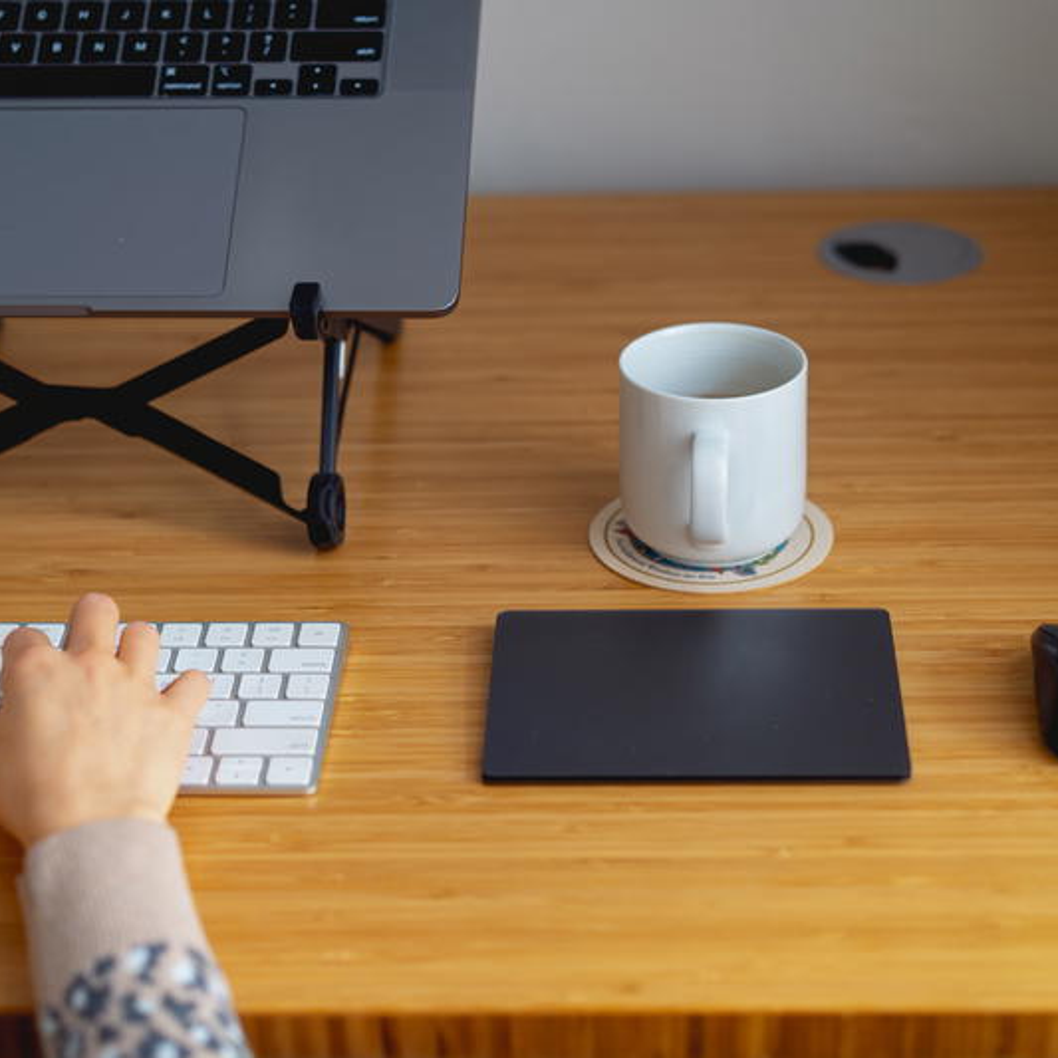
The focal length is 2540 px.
### For my lab report, what is the width of the white ceramic mug at [713, 441] in m? Tell me briefly.
0.09 m or so.

### Which is closer to the camera if you compare the keyboard key at [50, 82] and the white wireless keyboard at [227, 733]? Tell me briefly.
the white wireless keyboard

### Need to know how long the round coaster at [709, 576] is before moving on. [m] Tell me briefly.
0.11 m end to end.

